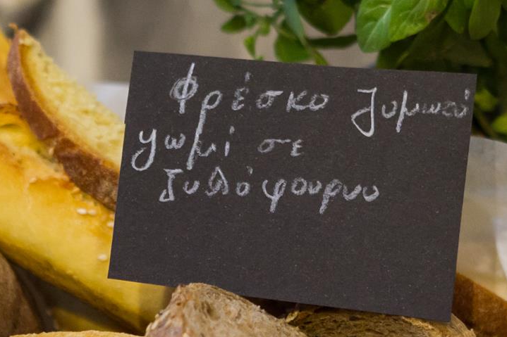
Can you tell how far the black chalkboard sign at (295, 181) is from the camera? Answer in cm. Reply in plain English.
The distance from the camera to the black chalkboard sign at (295, 181) is 58.1 centimetres.
Estimate depth: the spot at (377, 281). Answer in cm. Reply in plain English.
From the viewpoint of this photo, the spot at (377, 281) is 57.6 centimetres away.
Along the viewing direction, how far away is the spot at (209, 240)? Answer in cm. Reply in plain English.
From where the picture was taken, the spot at (209, 240) is about 58.9 centimetres away.
Looking at this photo, what's the depth of the spot at (225, 235)? Answer in cm. Reply in plain English.
The spot at (225, 235) is at a depth of 58.8 centimetres.
does the camera sit more than 50 centimetres from the spot at (22, 207)
Return a boolean.
True
